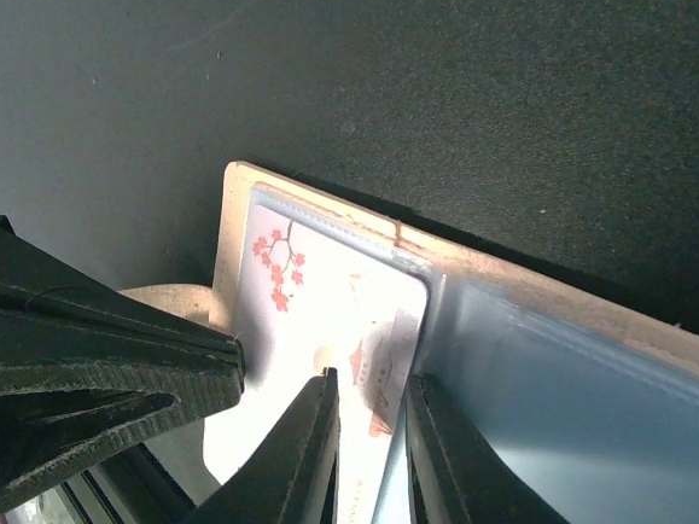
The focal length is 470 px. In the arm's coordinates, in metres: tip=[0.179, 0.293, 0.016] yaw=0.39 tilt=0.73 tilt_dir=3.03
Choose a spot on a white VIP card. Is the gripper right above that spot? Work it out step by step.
White VIP card: at (319, 306)
Spot straight below the gripper: (386, 391)
Gap right in the picture ≈ -0.019 m
Gap up in the picture ≈ 0.015 m
Picture right, in the arm's axes = (cos(yaw), sin(yaw)) = (cos(0.39), sin(0.39)) = (0.925, 0.380)
Picture up, in the arm's axes = (-sin(yaw), cos(yaw)) = (-0.380, 0.925)
Move = gap right × picture right + gap up × picture up = -0.019 × (0.925, 0.380) + 0.015 × (-0.380, 0.925) = (-0.023, 0.007) m
Target = tip + move = (0.179, 0.293) + (-0.023, 0.007) = (0.156, 0.300) m
Distance to move = √((-0.023)² + 0.007²) = 0.024 m
Lined up (within 0.02 m)? 0.024 ≥ 0.02, so no
